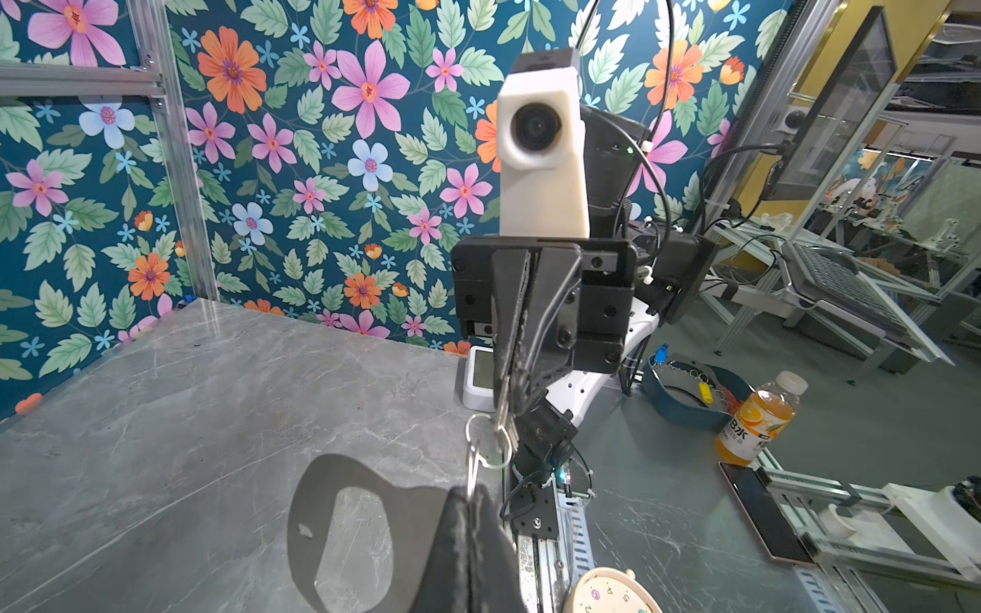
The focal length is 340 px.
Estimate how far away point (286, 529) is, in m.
0.44
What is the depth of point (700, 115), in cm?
58.6
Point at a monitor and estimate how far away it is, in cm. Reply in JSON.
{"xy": [863, 73], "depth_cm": 45.7}
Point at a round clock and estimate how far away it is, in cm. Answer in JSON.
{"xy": [608, 590], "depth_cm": 43.3}
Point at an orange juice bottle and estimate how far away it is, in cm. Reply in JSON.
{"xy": [768, 409], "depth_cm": 61.7}
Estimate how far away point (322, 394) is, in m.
0.63
